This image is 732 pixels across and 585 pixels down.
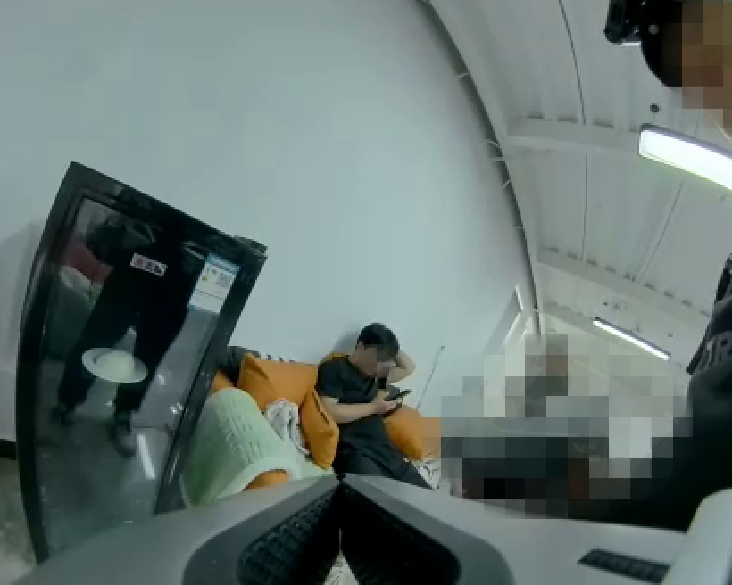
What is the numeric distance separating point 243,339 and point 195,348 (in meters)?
0.653

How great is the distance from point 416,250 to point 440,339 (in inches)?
37.01

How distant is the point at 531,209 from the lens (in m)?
2.659

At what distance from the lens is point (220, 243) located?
44.8 centimetres

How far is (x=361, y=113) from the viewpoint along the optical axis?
120.6cm

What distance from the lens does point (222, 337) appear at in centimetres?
48.8

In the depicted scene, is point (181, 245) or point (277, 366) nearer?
point (181, 245)

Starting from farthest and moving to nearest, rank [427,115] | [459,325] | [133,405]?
[459,325] > [427,115] > [133,405]

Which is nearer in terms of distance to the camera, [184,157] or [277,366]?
[184,157]

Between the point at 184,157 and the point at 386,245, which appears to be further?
the point at 386,245

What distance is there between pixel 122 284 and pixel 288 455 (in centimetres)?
58.2

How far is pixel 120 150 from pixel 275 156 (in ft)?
1.789

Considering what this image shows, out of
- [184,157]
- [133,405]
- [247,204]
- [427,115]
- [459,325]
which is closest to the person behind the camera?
[133,405]

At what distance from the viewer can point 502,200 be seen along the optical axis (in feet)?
8.034

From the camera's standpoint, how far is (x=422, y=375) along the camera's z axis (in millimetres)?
2274

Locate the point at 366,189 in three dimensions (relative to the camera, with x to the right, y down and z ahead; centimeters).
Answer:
(1.0, -51.5, 134.4)

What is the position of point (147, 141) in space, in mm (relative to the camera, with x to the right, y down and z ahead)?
(-660, -510, 657)

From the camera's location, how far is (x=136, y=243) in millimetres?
347

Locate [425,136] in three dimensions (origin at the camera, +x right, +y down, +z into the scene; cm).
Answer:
(36.3, -93.5, 154.3)

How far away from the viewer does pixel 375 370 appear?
1.382 m

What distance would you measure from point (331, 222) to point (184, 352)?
0.935m

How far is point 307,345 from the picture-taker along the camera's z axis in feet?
4.353

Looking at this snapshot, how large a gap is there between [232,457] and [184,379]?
0.300 meters
